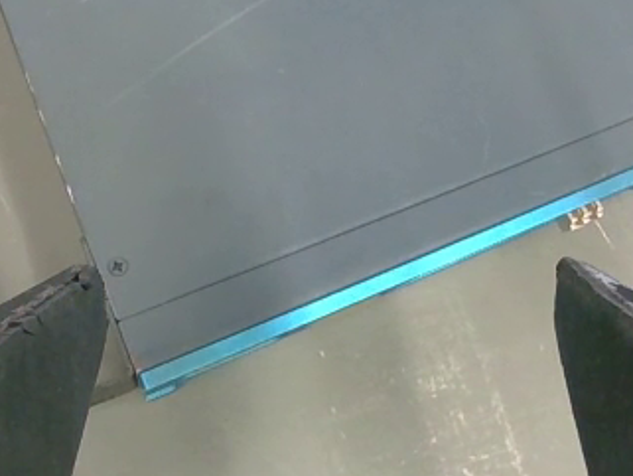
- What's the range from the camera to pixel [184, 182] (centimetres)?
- ~23.1 cm
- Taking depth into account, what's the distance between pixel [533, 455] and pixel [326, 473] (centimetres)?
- ~7.3 cm
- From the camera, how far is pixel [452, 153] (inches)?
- ~9.8 in
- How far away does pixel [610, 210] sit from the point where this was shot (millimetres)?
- ~304 mm
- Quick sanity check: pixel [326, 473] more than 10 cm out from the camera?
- yes
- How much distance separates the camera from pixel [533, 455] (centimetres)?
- ~27.1 cm
